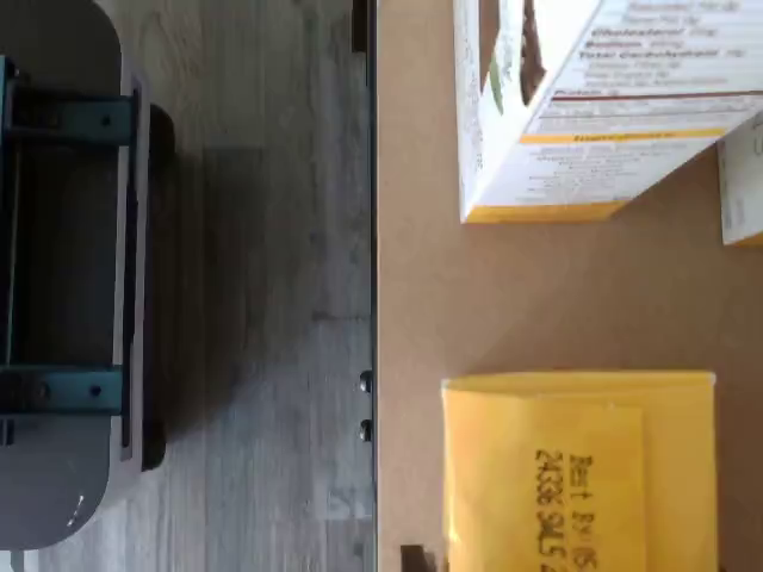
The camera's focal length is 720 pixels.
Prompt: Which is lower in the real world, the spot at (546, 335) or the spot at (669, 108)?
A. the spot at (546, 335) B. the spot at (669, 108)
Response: A. the spot at (546, 335)

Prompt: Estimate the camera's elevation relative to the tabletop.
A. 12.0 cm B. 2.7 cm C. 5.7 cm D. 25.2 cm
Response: D. 25.2 cm

